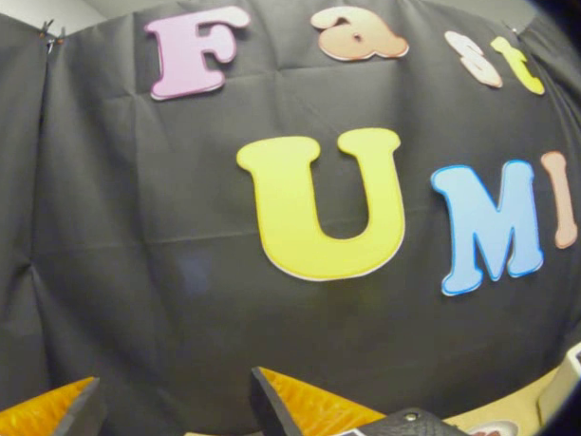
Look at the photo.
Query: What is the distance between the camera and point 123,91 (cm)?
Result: 66.3 centimetres.
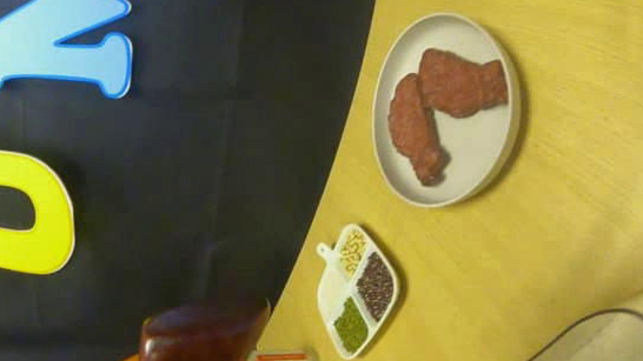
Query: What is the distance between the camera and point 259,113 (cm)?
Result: 56.7 centimetres.
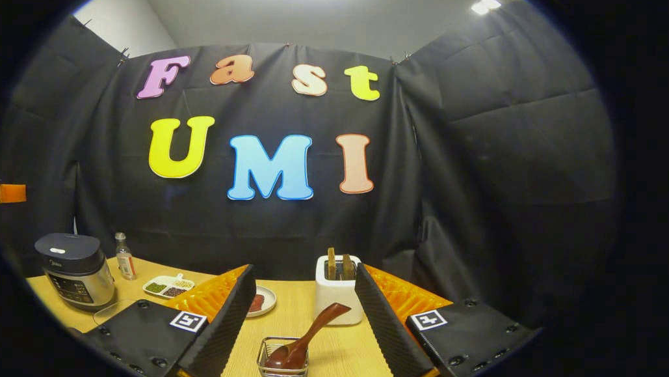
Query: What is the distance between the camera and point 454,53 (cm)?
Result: 67.5 centimetres.
